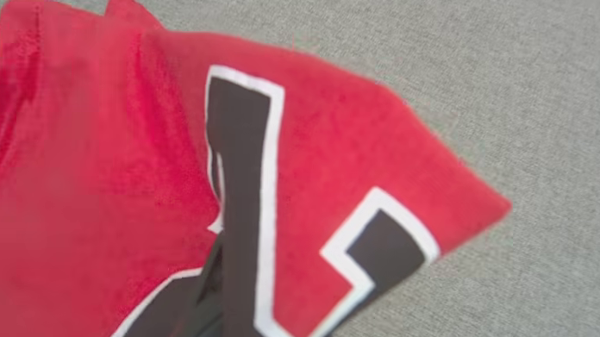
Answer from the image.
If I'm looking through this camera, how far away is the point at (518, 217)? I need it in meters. Somewhere near 0.220 m.
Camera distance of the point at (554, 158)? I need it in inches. 9.3 in, roughly.
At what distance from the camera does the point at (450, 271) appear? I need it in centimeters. Approximately 20.6 cm.
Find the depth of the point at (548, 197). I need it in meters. It's about 0.227 m away.
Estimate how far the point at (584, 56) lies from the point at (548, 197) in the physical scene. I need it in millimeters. Approximately 97 mm.
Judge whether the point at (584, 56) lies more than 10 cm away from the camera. Yes.
